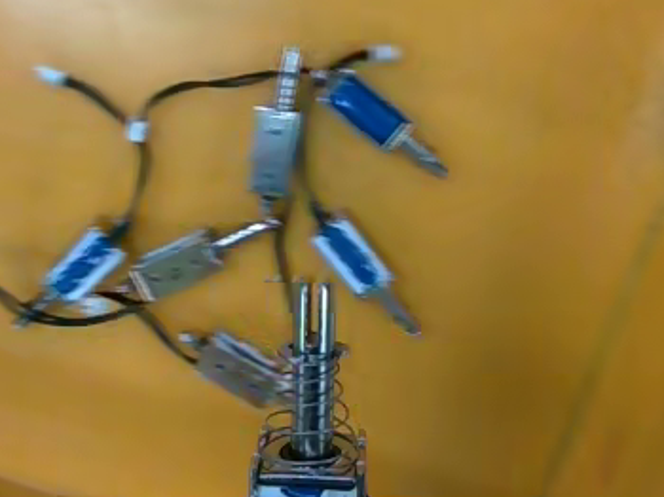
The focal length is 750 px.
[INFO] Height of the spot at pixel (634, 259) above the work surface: 0.0 in.
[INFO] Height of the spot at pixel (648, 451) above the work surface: 1.6 in.
